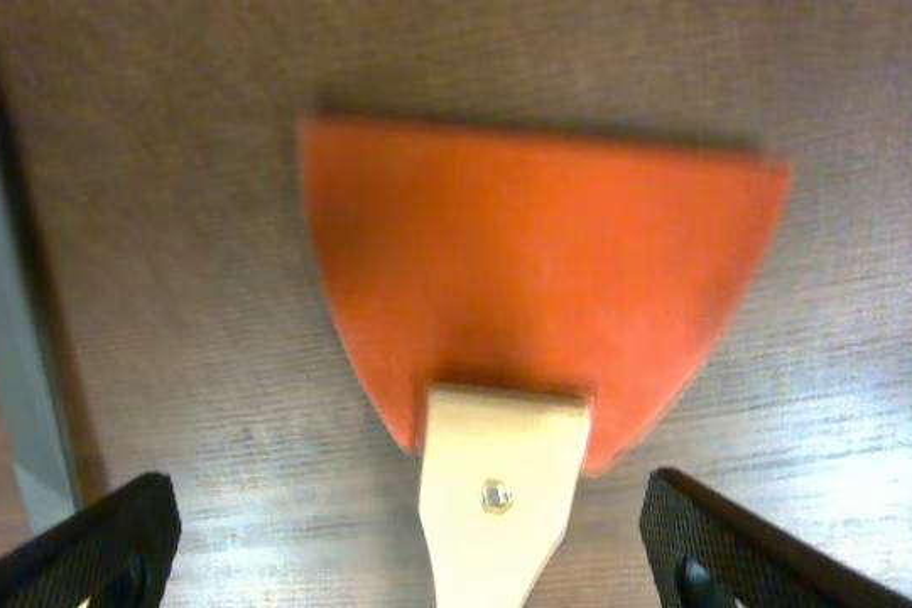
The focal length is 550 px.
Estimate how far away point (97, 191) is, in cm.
13.0
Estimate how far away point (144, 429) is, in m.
0.15
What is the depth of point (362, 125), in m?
0.12
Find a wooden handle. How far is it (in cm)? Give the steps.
Position in the image: (507, 438)
Endpoints: (421, 493), (569, 508)
Size in the image = √((569 − 421)² + (508 − 493)²) = 149 px
True size ≈ 3.4 cm
Distance from the camera = focal length × true size ÷ size in the image = 550 × 3.4 ÷ 149 = 12.6 cm
